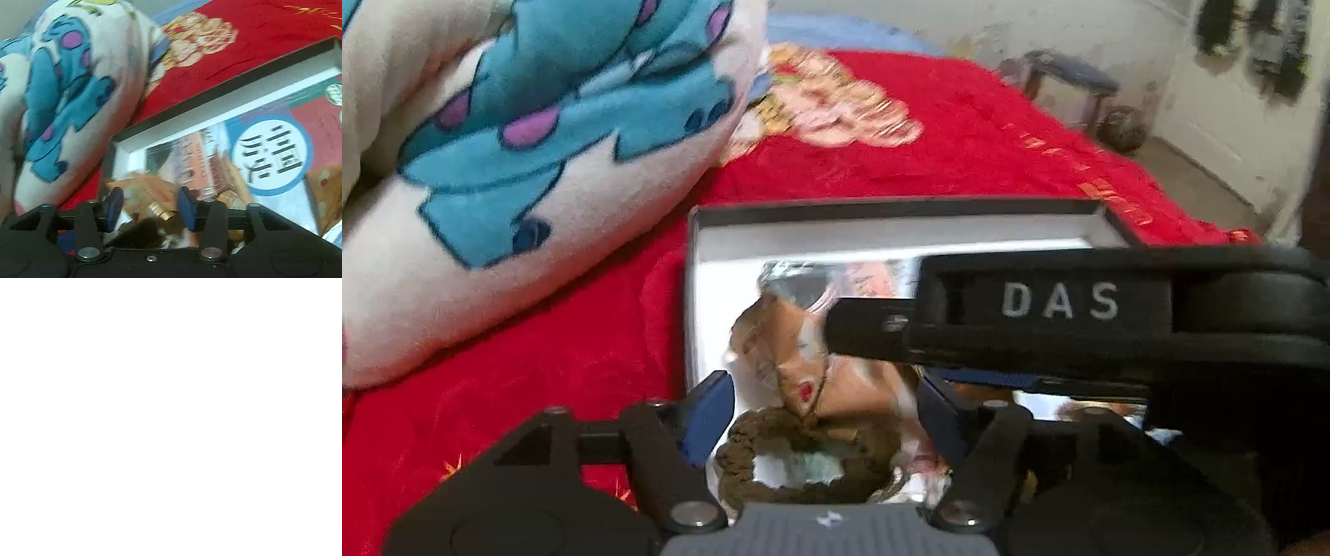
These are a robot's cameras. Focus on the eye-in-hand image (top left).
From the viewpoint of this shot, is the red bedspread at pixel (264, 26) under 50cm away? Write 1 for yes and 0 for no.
1
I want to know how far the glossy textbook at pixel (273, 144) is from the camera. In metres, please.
0.178m.
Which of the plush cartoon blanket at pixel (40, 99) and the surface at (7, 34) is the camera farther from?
The surface at (7, 34).
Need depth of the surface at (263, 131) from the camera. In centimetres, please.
19.1cm.
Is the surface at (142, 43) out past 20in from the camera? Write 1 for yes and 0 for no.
0
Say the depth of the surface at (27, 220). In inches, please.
2.7in.
